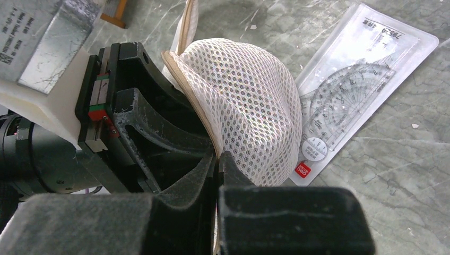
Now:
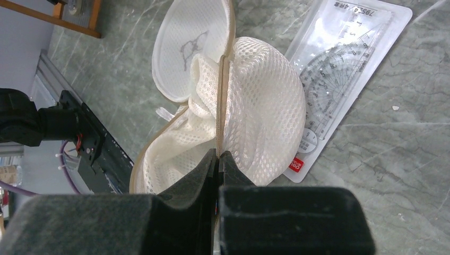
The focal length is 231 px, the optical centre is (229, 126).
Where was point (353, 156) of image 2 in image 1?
[368, 168]
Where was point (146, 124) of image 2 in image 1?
hidden
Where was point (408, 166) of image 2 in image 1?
[422, 183]
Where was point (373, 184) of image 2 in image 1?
[385, 197]
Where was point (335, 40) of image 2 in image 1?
[359, 56]
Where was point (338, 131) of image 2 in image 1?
[355, 143]
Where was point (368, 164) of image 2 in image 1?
[381, 177]
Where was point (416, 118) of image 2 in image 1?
[435, 138]
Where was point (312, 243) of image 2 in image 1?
on the gripper
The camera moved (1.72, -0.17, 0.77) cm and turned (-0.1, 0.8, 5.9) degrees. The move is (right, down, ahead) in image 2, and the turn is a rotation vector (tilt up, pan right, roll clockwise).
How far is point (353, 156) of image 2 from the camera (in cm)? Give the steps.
Match in image 1: (368, 168)
Lens distortion: small
Without the rotation = (368, 168) rotated by (0.1, -0.8, -5.9) degrees = (367, 153)
Disparity in x = 367 − 353 = 14 px
Pixels from centre = 367 − 229 = 138 px
Depth = (focal length × move right − pixels from centre × move ahead) ÷ disparity = (231 × 1.72 − 138 × 0.77) ÷ 14 = (397.32 − 106.26) ÷ 14 = 291.06 ÷ 14 = 20.8 cm
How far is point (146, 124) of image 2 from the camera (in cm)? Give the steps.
Match in image 1: hidden, so can't triangulate
Estimated depth ≈ 36.2 cm
